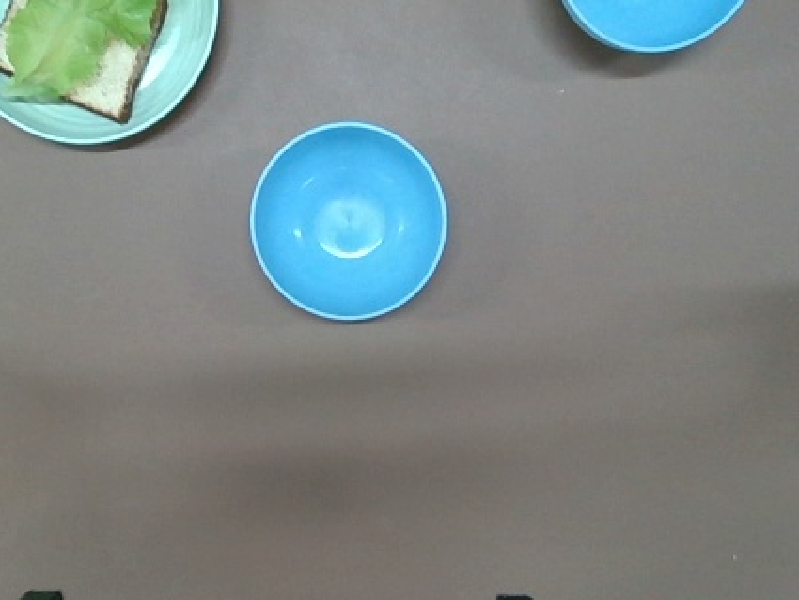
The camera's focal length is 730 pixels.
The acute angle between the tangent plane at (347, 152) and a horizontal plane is 43 deg.
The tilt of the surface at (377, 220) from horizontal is 12 deg.
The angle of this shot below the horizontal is 82 deg.
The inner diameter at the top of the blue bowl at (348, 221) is 5 inches.
